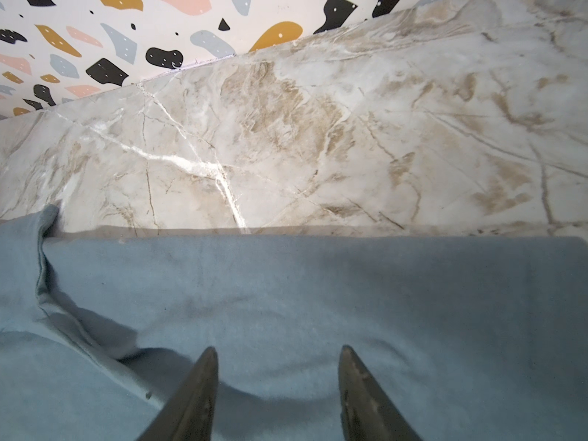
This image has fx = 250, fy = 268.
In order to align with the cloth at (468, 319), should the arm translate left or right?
The cloth at (468, 319)? right.
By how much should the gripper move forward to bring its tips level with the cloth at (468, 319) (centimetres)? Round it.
Still 3 cm.
